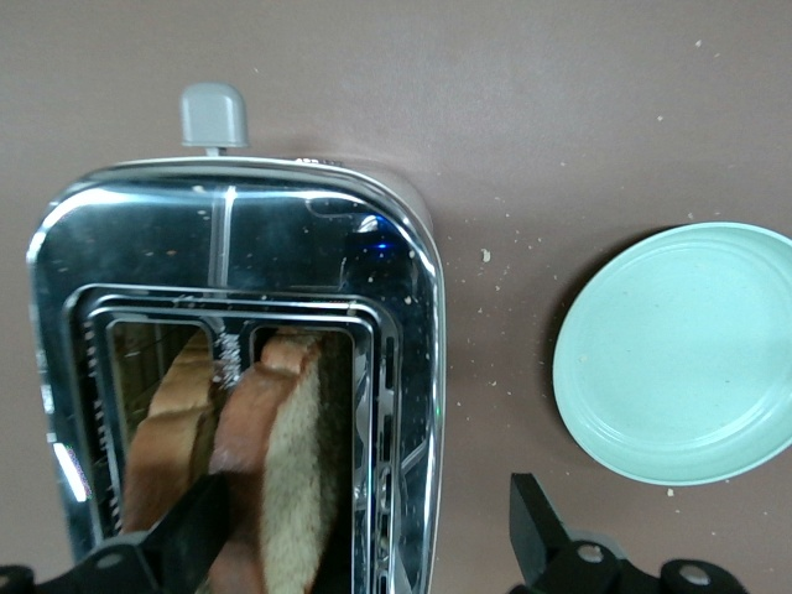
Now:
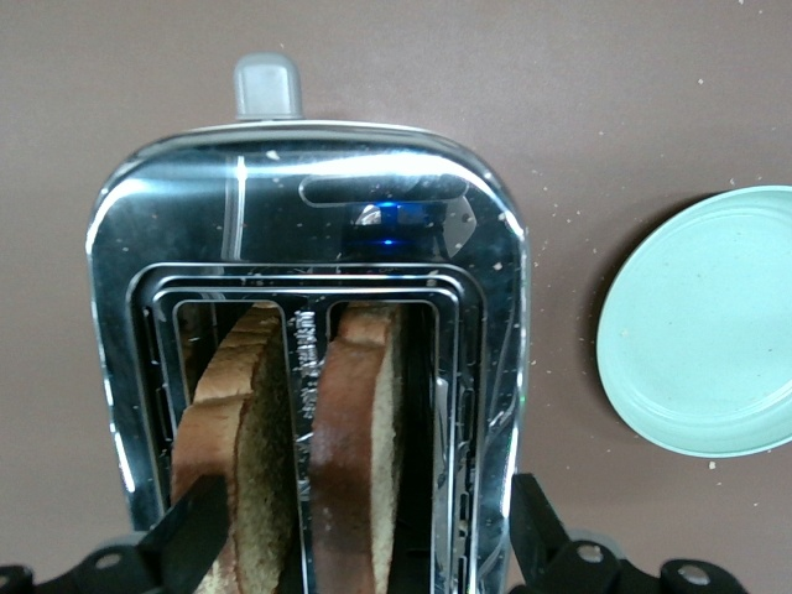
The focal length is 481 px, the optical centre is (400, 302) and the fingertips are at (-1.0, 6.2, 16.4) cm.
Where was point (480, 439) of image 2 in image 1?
[396, 462]
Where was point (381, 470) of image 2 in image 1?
[287, 495]
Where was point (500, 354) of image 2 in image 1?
[411, 382]
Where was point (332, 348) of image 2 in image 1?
[247, 373]
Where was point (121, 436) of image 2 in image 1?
[61, 443]
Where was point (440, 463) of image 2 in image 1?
[359, 484]
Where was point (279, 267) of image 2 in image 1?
[206, 292]
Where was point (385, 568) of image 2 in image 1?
[298, 590]
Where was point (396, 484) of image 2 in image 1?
[328, 507]
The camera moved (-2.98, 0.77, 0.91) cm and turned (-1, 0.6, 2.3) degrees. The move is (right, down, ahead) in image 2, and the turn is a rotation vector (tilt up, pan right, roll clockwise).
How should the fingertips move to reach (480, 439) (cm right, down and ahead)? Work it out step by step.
In image 1: (396, 462)
Lens distortion: small
Without the rotation = (396, 462) rotated by (1, -0.6, -2.3) degrees = (397, 453)
Shift in x = 397 - 480 = -83 px
Pixels from centre = 397 - 400 = -3 px
Depth = (focal length × move right - pixels from centre × move ahead) / shift = (481 × (-2.98) - (-3) × 0.91) / (-83) = (-1433.38 - (-2.73)) / (-83) = -1430.65 / (-83) = 17.2 cm
Right of the camera = (x - centre x) × depth / focal length = (480 - 400) × 17.2 / 481 = 2.9 cm
Down from the camera = (y - centre y) × depth / focal length = (439 - 302) × 17.2 / 481 = 4.9 cm
Offset = (right, down, depth) - fingertips = (2.9, 4.9, 17.2) - (-1.0, 6.2, 16.4) = (3.9, -1.3, 0.8) cm
Between the fingers? maybe
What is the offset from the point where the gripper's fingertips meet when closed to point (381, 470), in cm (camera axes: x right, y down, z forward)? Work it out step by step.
In image 1: (287, 495)
Lens distortion: small
Without the rotation = (287, 495) rotated by (1, -0.6, -2.3) degrees = (290, 490)
Shift in x = 290 - 381 = -91 px
Pixels from centre = 290 - 400 = -110 px
Depth = (focal length × move right - pixels from centre × move ahead) / shift = (481 × (-2.98) - (-110) × 0.91) / (-91) = (-1433.38 - (-100.1)) / (-91) = -1333.28 / (-91) = 14.7 cm
Right of the camera = (x - centre x) × depth / focal length = (381 - 400) × 14.7 / 481 = -0.6 cm
Down from the camera = (y - centre y) × depth / focal length = (470 - 302) × 14.7 / 481 = 5.1 cm
Offset = (right, down, depth) - fingertips = (-0.6, 5.1, 14.7) - (-1.0, 6.2, 16.4) = (0.4, -1.1, -1.7) cm
Between the fingers? maybe
